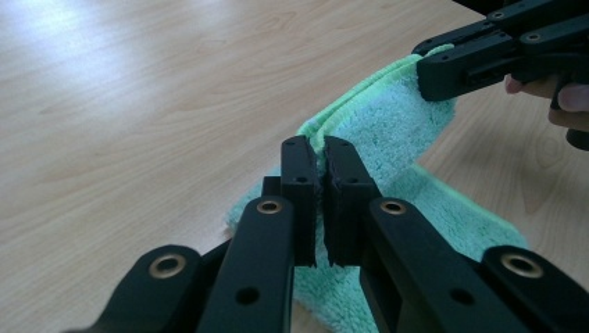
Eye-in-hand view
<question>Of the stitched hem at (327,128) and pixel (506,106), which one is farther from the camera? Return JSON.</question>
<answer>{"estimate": "pixel (506,106)"}</answer>
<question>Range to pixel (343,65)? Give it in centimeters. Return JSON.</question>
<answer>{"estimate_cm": 28.7}</answer>
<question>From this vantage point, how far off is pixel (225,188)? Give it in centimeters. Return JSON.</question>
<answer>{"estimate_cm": 19.0}</answer>
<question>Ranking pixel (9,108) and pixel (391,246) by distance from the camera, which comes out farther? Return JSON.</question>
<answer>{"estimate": "pixel (9,108)"}</answer>
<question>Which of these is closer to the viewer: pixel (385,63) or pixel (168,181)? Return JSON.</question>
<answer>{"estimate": "pixel (168,181)"}</answer>
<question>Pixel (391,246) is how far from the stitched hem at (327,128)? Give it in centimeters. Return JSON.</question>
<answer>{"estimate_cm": 5.8}</answer>
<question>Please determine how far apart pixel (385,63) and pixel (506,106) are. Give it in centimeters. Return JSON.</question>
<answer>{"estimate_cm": 12.2}</answer>
